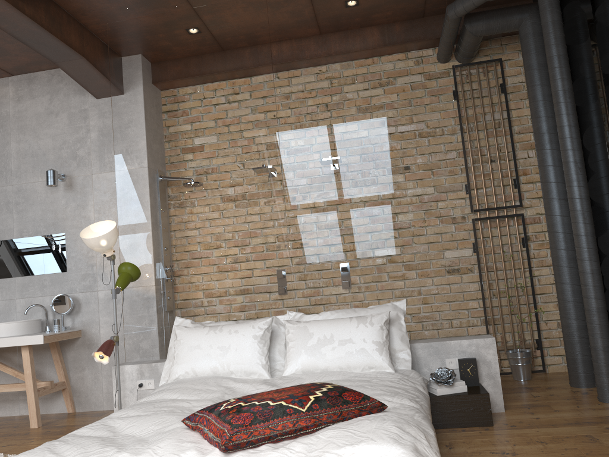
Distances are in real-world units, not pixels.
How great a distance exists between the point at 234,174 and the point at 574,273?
277cm

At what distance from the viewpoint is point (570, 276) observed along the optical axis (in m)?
4.09

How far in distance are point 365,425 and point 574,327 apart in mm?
2765

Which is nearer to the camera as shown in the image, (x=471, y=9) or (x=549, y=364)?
(x=471, y=9)

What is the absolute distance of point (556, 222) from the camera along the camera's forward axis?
164 inches

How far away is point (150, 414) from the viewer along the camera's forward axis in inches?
101

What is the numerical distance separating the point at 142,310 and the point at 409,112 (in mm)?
2627

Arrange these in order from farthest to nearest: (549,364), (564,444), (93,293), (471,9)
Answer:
(93,293)
(549,364)
(471,9)
(564,444)

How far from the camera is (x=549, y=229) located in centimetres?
421

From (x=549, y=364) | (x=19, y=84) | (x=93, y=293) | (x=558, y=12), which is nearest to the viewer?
(x=558, y=12)

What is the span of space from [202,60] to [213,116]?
1.61ft

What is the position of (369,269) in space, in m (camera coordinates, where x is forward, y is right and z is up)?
(3.98, 0.49, -0.31)

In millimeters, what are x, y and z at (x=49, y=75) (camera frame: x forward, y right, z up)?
(5310, -2566, 1536)

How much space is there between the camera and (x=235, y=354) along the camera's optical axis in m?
3.45

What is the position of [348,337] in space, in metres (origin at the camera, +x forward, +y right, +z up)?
(3.38, 0.28, -0.70)

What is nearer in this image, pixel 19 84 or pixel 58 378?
pixel 58 378

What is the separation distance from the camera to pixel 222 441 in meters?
1.86

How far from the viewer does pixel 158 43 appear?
445 cm

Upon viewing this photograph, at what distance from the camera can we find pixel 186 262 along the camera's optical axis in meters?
4.22

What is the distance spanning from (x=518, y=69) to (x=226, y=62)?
9.02 ft

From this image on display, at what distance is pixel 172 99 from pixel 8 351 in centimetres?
296

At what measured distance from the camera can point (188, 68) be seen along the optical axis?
14.4 feet

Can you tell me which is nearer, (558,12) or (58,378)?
(558,12)
